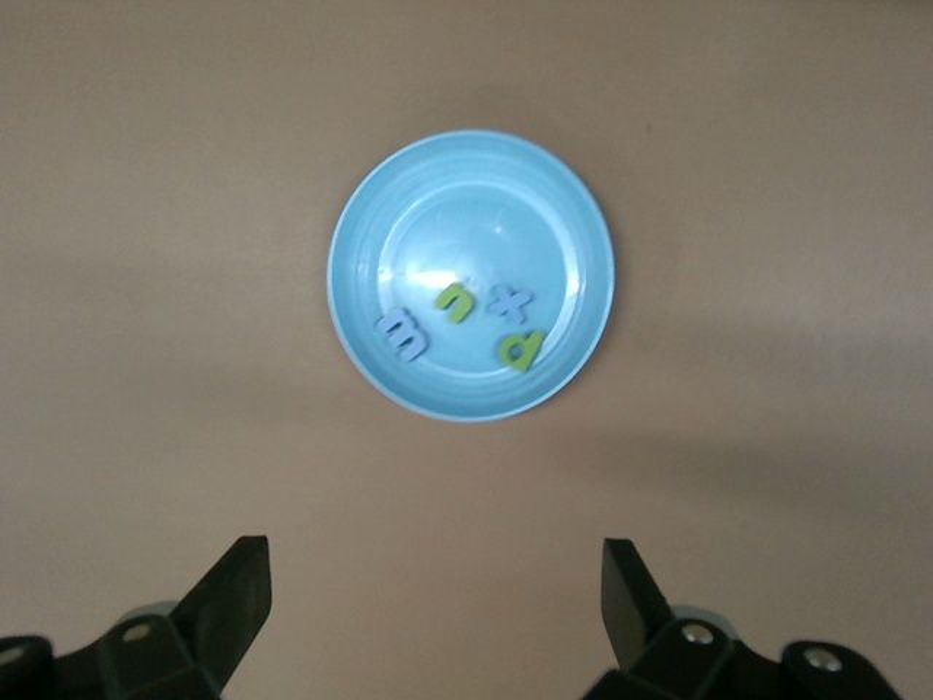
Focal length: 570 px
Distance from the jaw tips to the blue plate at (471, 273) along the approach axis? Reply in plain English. 10.1 inches forward.
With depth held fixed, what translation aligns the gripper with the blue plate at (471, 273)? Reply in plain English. Slide 0.4 inches to the right and 3.9 inches up.
